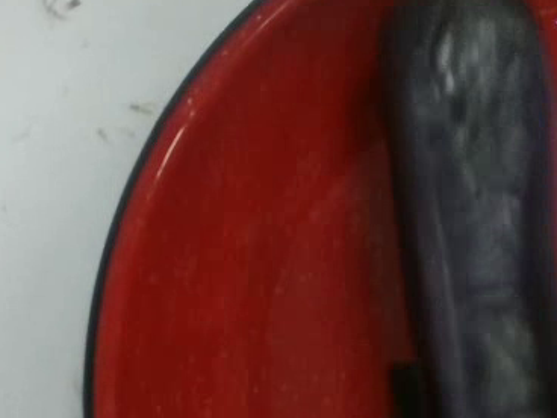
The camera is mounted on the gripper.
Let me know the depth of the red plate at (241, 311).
I'd estimate 24 centimetres.
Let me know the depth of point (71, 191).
I'd estimate 27 centimetres.
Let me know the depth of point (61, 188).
I'd estimate 27 centimetres.
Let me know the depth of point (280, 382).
I'd estimate 24 centimetres.
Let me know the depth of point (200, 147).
I'd estimate 23 centimetres.
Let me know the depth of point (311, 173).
I'd estimate 25 centimetres.
